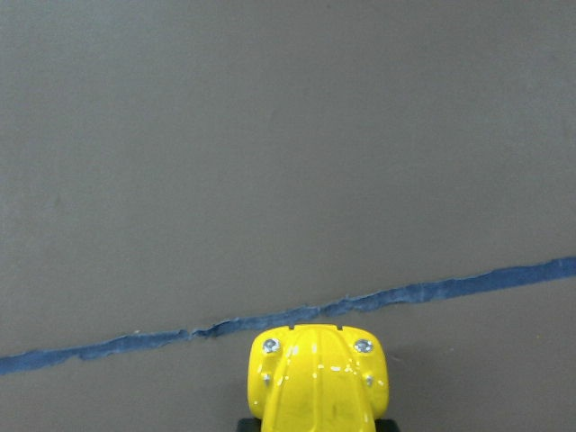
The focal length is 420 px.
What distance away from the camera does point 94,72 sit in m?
0.24

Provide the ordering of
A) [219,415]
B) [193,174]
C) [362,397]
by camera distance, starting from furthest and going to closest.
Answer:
1. [193,174]
2. [219,415]
3. [362,397]

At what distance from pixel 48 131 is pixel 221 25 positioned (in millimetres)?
116

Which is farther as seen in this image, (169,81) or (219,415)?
(169,81)

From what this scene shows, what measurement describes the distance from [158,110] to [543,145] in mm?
208

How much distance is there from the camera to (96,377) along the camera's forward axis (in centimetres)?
21.1

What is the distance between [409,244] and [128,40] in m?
0.20

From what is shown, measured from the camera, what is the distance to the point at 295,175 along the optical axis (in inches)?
8.82

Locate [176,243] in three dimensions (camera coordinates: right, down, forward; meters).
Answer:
(-0.059, 0.013, 0.221)

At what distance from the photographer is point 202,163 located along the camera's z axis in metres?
0.23

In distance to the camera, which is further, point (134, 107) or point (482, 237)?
point (134, 107)

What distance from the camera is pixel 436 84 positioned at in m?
0.23

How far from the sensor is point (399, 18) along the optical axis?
237 mm

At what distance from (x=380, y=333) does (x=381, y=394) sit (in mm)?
73

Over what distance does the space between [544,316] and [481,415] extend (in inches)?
2.24

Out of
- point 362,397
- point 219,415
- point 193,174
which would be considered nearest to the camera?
point 362,397

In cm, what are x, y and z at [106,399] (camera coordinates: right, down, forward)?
(-9.1, 9.0, 20.9)

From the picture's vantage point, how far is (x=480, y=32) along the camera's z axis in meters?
0.23

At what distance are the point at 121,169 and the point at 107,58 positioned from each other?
0.225ft

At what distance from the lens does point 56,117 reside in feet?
0.78

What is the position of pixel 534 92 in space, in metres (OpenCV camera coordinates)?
(0.133, -0.068, 0.225)

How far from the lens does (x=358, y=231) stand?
0.712 feet

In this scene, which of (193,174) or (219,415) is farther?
(193,174)
